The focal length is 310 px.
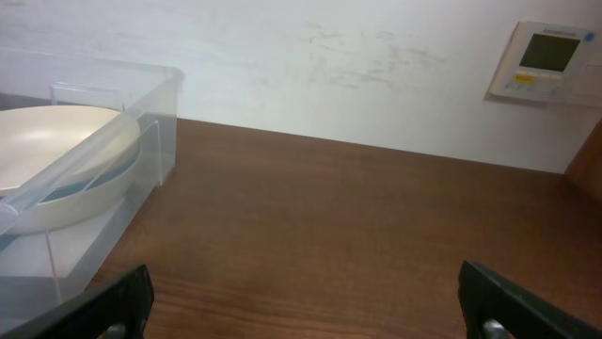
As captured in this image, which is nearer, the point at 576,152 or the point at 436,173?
the point at 436,173

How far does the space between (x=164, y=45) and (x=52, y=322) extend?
0.587 meters

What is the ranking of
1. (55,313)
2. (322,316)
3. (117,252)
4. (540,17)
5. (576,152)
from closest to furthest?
(55,313)
(322,316)
(117,252)
(540,17)
(576,152)

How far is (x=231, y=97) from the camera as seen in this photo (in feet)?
1.939

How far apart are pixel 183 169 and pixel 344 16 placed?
1.185 feet

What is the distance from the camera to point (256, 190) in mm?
434

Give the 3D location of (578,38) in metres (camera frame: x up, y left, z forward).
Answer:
(0.212, -0.456, 0.493)

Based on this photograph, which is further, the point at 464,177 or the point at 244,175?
the point at 464,177

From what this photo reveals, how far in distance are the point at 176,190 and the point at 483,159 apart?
58.0cm

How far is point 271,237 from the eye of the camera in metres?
0.356

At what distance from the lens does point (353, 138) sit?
61.5 centimetres

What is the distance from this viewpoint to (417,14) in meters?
0.500

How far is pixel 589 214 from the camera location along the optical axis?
49.8cm

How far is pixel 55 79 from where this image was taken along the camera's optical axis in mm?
421

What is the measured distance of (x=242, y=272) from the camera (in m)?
0.307

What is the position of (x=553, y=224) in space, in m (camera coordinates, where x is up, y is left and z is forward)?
(-0.085, -0.388, 0.459)

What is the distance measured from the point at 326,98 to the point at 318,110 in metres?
0.029

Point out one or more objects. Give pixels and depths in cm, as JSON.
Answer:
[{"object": "white wall-mounted control panel", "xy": [544, 62], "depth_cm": 51.4}]
